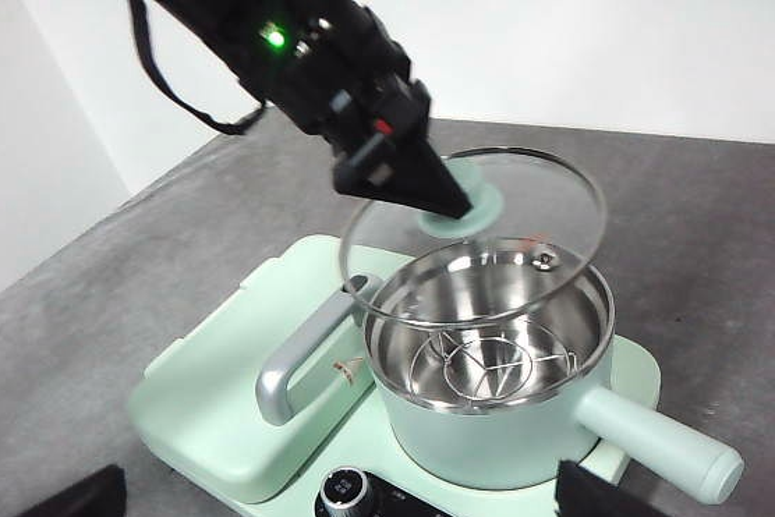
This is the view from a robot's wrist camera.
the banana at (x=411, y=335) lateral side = banana not found
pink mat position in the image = not in this picture
